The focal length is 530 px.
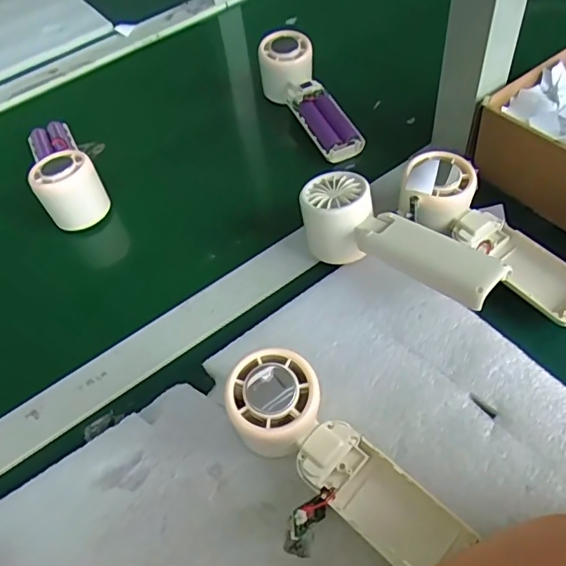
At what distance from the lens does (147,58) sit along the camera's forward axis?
78.8cm

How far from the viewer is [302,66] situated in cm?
55.1

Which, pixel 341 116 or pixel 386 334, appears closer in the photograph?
pixel 386 334

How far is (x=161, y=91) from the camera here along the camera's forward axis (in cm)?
82.1

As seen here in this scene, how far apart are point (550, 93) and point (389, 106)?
158 mm

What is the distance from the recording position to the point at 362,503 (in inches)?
12.10

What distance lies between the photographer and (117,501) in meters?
0.335

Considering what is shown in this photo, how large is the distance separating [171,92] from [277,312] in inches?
21.71

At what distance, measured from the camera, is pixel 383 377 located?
0.362m

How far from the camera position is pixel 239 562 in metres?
0.308

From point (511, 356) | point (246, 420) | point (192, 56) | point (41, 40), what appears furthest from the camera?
point (192, 56)

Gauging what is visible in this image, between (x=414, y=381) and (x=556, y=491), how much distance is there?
0.335 feet

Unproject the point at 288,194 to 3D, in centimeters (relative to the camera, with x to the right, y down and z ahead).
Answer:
(1.0, -15.1, 89.8)

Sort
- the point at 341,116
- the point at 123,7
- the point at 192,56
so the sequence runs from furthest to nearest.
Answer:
the point at 123,7, the point at 192,56, the point at 341,116

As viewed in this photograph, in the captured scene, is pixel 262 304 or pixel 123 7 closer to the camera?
pixel 262 304

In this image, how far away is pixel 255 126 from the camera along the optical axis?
0.858 metres

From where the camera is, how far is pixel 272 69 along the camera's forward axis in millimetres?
554

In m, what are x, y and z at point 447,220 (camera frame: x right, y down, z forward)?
(0.128, -0.048, 0.411)

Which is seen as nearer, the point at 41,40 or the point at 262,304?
the point at 262,304

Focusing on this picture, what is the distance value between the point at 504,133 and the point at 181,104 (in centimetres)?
56.5

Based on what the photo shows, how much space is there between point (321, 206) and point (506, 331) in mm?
160

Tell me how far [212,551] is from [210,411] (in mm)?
87

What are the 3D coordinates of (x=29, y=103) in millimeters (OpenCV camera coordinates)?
(-326, -231, 681)
